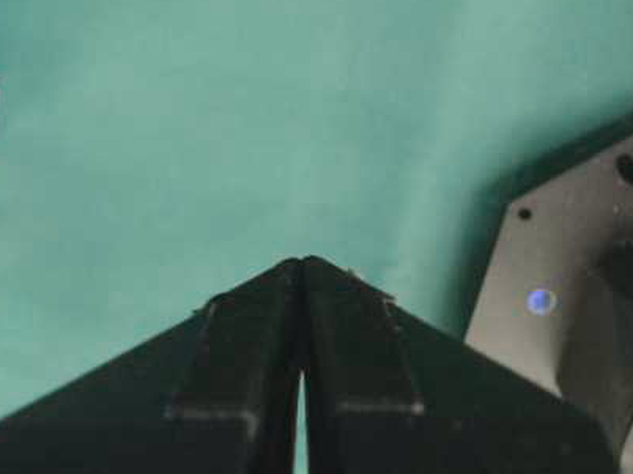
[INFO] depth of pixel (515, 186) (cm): 39
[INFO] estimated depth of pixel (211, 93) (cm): 38
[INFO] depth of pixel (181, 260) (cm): 41
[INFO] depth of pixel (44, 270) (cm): 41
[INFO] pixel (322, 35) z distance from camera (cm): 37
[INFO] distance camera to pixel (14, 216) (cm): 40
